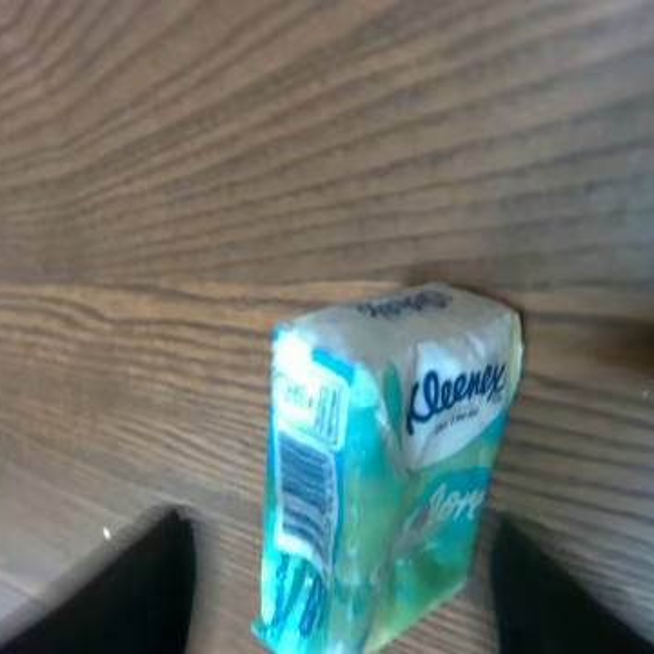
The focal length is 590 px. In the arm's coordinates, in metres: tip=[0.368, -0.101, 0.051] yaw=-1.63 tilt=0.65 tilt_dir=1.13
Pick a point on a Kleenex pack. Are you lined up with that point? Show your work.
Kleenex pack: pixel (395, 364)
Going straight down, the gripper lands at: (342, 528)
Gap right in the image ≈ 0.005 m
Gap up in the image ≈ 0.027 m
Image right, in the arm's axes = (cos(yaw), sin(yaw)) = (cos(-1.63), sin(-1.63)) = (-0.059, -0.998)
Image up, in the arm's axes = (-sin(yaw), cos(yaw)) = (0.998, -0.059)
Move = gap right · image right + gap up · image up = 0.005 · (-0.059, -0.998) + 0.027 · (0.998, -0.059) = (0.027, -0.007) m
New position = tip + move = (0.368, -0.101) + (0.027, -0.007) = (0.395, -0.108) m
Length of the move = √(0.027² + (-0.007)²) = 0.028 m
Lined up (within 0.02 m)? 0.028 ≥ 0.02, so no
